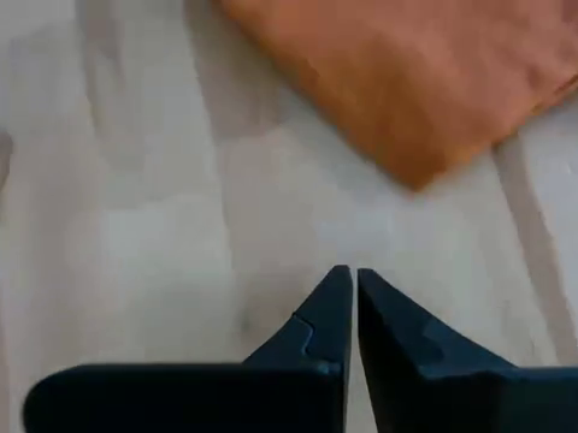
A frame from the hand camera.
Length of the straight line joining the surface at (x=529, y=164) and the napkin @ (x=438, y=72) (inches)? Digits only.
1.6

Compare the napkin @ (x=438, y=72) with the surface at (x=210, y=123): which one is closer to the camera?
napkin @ (x=438, y=72)

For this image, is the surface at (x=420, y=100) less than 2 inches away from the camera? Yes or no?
no

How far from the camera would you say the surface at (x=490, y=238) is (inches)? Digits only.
4.7

